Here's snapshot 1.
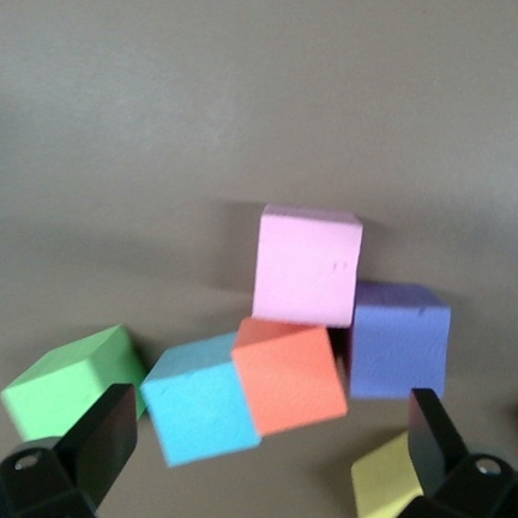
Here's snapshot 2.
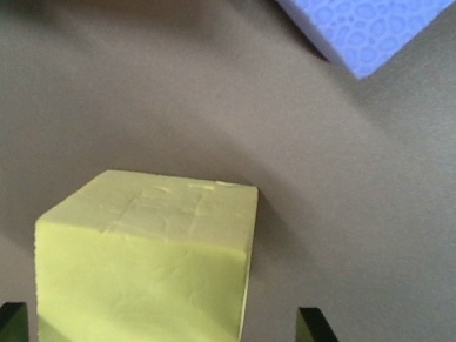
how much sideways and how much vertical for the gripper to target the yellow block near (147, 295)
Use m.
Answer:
Left by 0.002 m, up by 0.028 m.
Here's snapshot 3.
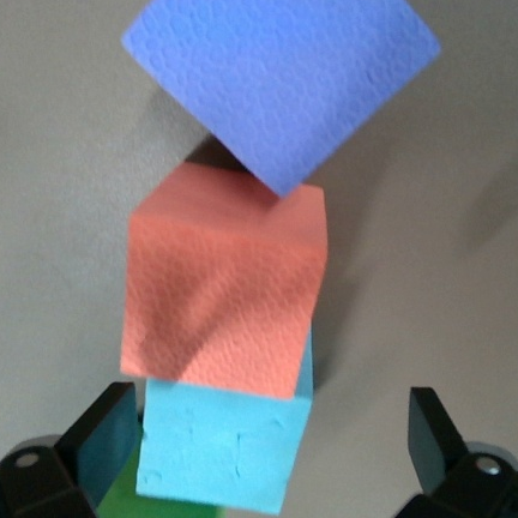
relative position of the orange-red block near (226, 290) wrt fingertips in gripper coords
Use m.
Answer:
Left by 0.013 m, up by 0.047 m, back by 0.018 m.
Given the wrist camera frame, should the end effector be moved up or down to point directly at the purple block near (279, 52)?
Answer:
Up.
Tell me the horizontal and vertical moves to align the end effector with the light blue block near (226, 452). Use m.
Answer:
Left by 0.018 m, down by 0.020 m.
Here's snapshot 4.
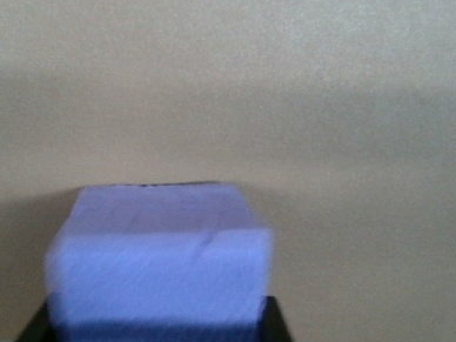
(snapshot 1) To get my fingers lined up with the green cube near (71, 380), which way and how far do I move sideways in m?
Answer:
Left by 0.134 m.
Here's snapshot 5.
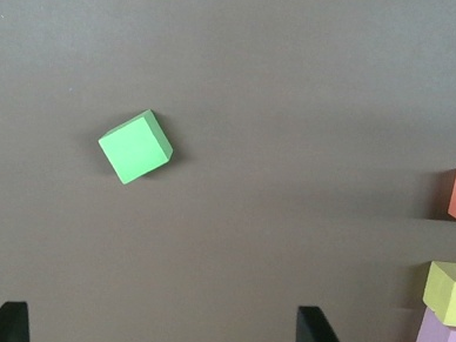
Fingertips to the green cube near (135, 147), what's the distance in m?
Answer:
0.364 m.
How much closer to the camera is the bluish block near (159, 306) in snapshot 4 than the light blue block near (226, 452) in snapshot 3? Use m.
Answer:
0.050 m.
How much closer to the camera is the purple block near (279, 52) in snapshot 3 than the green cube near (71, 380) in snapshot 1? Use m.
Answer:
0.171 m.
